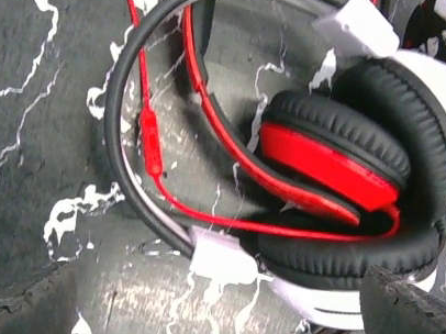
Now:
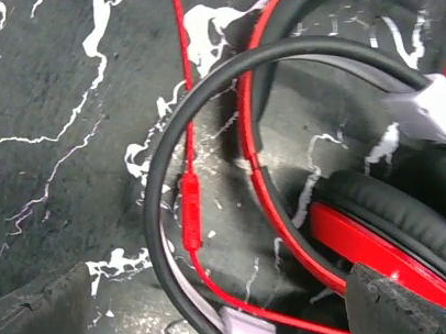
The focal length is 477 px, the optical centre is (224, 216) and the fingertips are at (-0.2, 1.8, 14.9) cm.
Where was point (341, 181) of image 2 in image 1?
[281, 100]
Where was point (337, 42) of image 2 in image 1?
out of view
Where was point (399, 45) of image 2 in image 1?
out of view
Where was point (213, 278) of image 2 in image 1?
[181, 202]
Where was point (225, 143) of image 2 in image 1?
[178, 80]
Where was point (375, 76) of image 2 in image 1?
[301, 1]
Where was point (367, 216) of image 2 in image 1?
[305, 126]
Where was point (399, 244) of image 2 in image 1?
[336, 146]
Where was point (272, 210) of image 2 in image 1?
[225, 135]
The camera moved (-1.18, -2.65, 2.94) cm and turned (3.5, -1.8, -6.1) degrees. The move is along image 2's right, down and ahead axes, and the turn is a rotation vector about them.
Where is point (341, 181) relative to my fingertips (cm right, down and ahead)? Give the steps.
Match in image 1: (281, 100)
Lens distortion: small
With the camera's turn undone = (281, 100) rotated by (-3.5, 1.8, 6.1) degrees = (306, 137)
Parallax in y = 137 − 181 = -44 px
Pixels from centre = 137 − 216 = -79 px
Depth = (focal length × move down − pixels from centre × move ahead) ÷ parallax = (477 × (-2.65) − (-79) × 2.94) ÷ (-44) = (-1264.05 − (-232.26)) ÷ (-44) = -1031.79 ÷ (-44) = 23.4 cm
Right of the camera = (x − centre x) × depth ÷ focal length = (341 − 224) × 23.4 ÷ 477 = 5.7 cm
Down from the camera = (y − centre y) × depth ÷ focal length = (181 − 216) × 23.4 ÷ 477 = -1.7 cm
From the fingertips = (right, down, depth) − fingertips = (5.7, -1.7, 23.4) − (-0.2, 1.8, 14.9) = (5.9, -3.5, 8.5) cm
Is that point where the fingertips would close? no
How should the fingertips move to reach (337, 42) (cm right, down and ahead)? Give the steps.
Match in image 1: out of view, so can't triangulate
Depth ≈ 20.3 cm
Right of the camera = (x − centre x) × depth ÷ focal length = (337 − 224) × 20.3 ÷ 477 = 4.8 cm
Down from the camera = (y − centre y) × depth ÷ focal length = (42 − 216) × 20.3 ÷ 477 = -7.4 cm
From the fingertips = (right, down, depth) − fingertips = (4.8, -7.4, 20.3) − (-0.2, 1.8, 14.9) = (5.0, -9.2, 5.4) cm
Is that point where the fingertips would close? no
